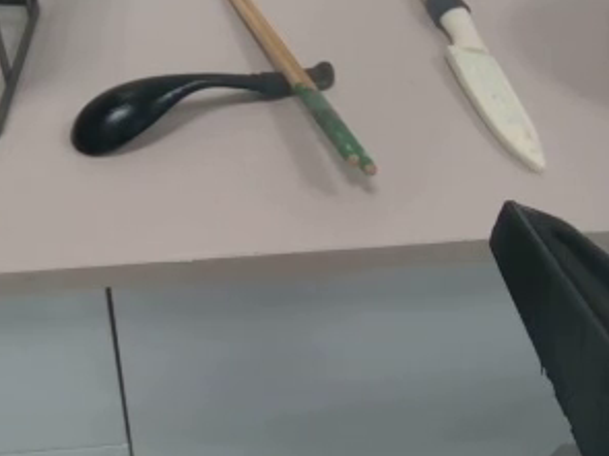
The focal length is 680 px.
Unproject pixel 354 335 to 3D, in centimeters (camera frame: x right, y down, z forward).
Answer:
(3.0, 6.9, 44.3)

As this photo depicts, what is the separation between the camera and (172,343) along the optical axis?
16.04 inches

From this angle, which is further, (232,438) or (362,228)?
(232,438)

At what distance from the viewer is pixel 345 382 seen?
19.50 inches

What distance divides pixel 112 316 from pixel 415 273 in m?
0.175

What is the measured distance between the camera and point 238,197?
362mm

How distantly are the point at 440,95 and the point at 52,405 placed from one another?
330 mm

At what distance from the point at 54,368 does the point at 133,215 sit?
0.134 m

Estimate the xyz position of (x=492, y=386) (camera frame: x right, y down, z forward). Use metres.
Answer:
(0.144, 0.125, 0.551)

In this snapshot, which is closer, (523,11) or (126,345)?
(126,345)

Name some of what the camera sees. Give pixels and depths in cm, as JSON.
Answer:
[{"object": "cabinet fronts", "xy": [321, 419], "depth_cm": 53.8}]

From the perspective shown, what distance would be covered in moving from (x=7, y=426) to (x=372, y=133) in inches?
12.69

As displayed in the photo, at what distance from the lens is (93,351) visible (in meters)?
0.400

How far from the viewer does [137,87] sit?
0.371 metres

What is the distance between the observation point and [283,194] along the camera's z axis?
0.368m

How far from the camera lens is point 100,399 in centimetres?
44.9

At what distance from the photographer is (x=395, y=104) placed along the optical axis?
1.443ft
